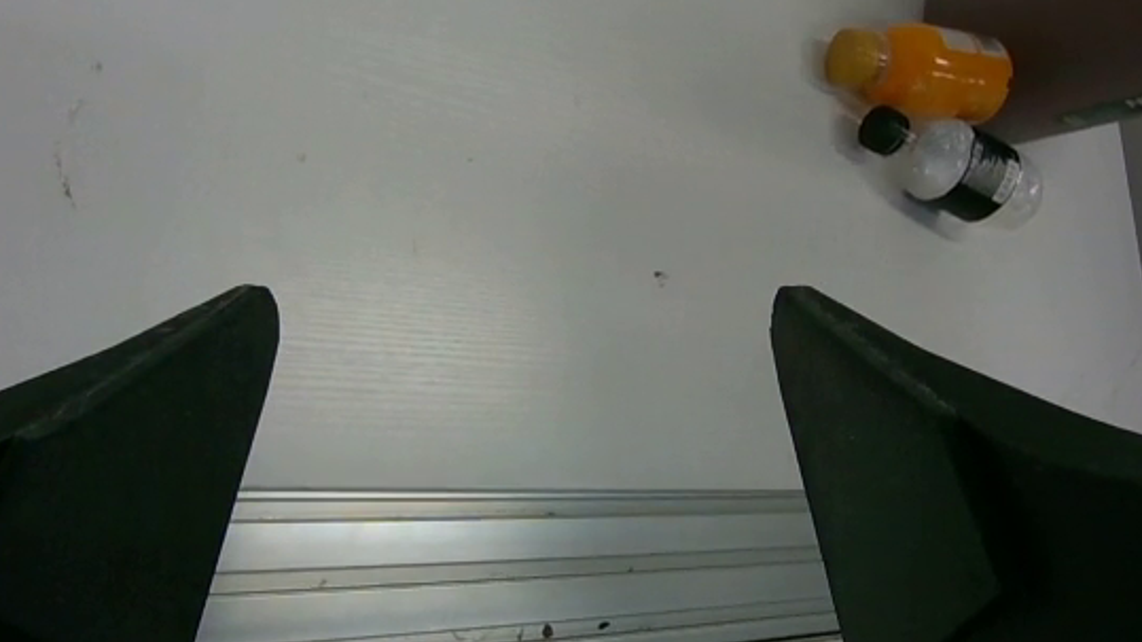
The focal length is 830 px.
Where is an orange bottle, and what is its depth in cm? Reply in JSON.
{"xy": [926, 73], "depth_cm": 54.1}
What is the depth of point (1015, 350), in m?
0.61
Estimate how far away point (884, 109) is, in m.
0.55
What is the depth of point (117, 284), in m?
0.33
